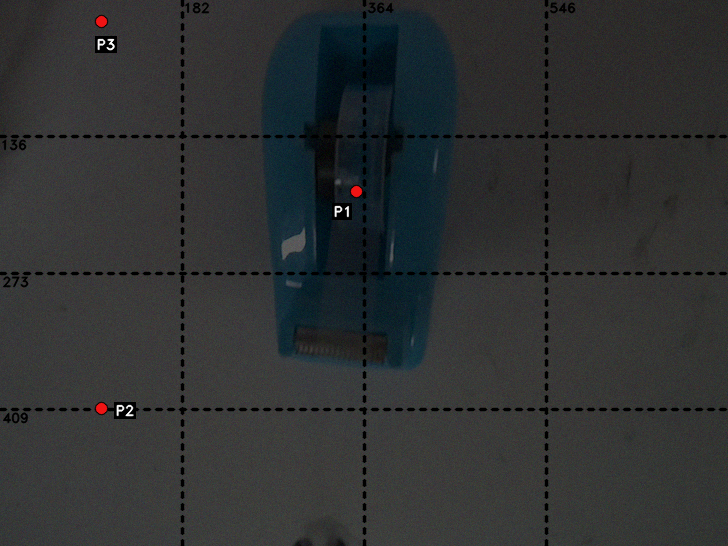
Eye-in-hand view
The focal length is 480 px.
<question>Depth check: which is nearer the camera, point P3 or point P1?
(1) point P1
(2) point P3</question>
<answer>(1) point P1</answer>
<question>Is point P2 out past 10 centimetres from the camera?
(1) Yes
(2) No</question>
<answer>(1) Yes</answer>
